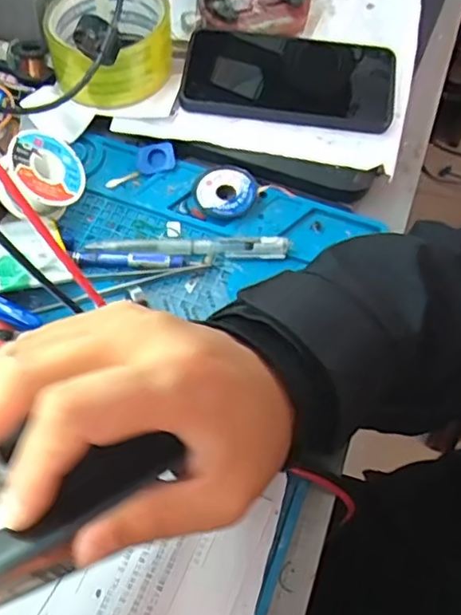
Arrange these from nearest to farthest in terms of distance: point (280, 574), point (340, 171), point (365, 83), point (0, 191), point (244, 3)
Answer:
point (280, 574)
point (0, 191)
point (340, 171)
point (244, 3)
point (365, 83)

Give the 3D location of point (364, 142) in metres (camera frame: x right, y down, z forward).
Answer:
(0.092, -0.115, 0.455)

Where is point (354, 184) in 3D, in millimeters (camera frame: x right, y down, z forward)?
(82, -83, 437)

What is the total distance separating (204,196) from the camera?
17.15 inches

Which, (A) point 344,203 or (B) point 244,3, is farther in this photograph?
(B) point 244,3

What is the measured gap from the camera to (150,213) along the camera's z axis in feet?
1.401

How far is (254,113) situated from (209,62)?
8.45 inches

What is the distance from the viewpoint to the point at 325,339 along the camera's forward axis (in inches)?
10.35

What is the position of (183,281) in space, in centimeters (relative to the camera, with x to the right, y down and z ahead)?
(-3.2, -1.7, 40.0)

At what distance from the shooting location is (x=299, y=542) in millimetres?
320

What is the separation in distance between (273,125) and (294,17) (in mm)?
110

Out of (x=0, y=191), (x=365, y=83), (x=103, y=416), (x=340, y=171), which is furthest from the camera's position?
(x=365, y=83)

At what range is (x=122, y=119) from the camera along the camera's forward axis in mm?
445

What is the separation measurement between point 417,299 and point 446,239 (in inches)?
2.60

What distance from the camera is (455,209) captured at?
155.6 centimetres

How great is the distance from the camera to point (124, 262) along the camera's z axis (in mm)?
396

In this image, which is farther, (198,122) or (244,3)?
(244,3)

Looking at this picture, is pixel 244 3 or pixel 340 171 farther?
pixel 244 3

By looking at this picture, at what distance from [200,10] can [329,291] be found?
0.308 m

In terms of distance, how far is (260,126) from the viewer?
0.451 metres

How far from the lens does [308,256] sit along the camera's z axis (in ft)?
1.389

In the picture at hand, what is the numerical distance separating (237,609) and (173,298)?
7.57 inches

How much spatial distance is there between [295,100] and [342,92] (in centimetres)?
4.4
